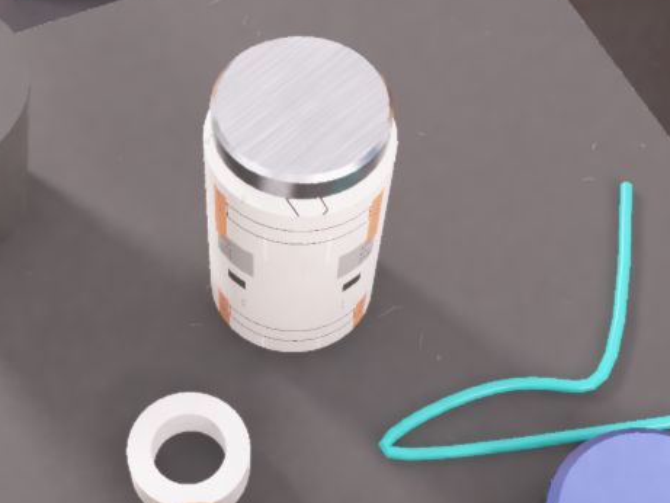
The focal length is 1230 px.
Q1. Which is nearer in depth, the jar at pixel [297, 189] or the spot at [532, 337]?
A1. the jar at pixel [297, 189]

Q2. Could you estimate how far the spot at [417, 420] is from the camera (millimeters)? Roughly is fine.
A2. around 543 mm

Q3. How far into the scene is the spot at [377, 31], counting from the camera (millimeters)? Roughly is fine.
A3. around 662 mm

Q4. Please report the distance between the lens and the spot at [637, 320]. Use millimeters. Roughly is fine.
A4. around 581 mm

Q5. So is the spot at [490, 445] further from the camera than 710 mm, would you say?
A5. nope

Q6. Find the depth of the spot at [208, 484]. Use millimeters. Roughly is fine.
A6. around 506 mm

Q7. What's the z-distance of the spot at [624, 21] from the camera (millimeters)? Roughly is fine.
A7. around 1922 mm

